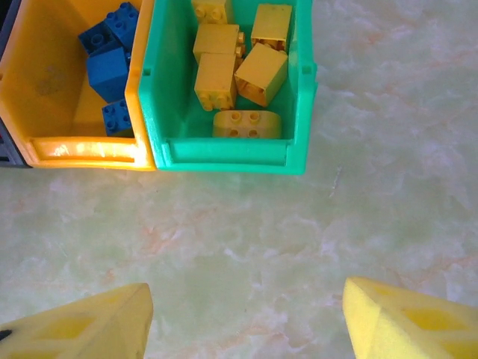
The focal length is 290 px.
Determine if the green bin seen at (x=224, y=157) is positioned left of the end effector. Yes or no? yes
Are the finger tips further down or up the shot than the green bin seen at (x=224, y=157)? down
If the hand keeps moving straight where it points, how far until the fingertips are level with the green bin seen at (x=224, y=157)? 145 mm
